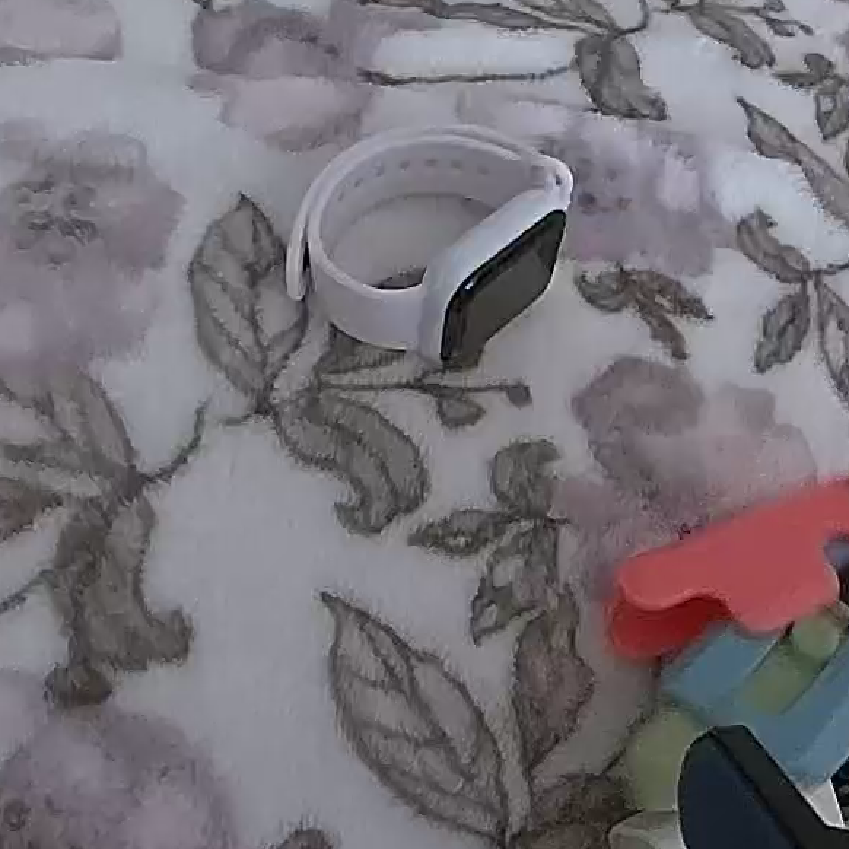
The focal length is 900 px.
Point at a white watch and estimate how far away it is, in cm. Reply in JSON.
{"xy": [493, 270], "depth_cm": 17.3}
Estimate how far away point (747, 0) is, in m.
0.246
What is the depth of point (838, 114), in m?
0.234
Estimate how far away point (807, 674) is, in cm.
14.6
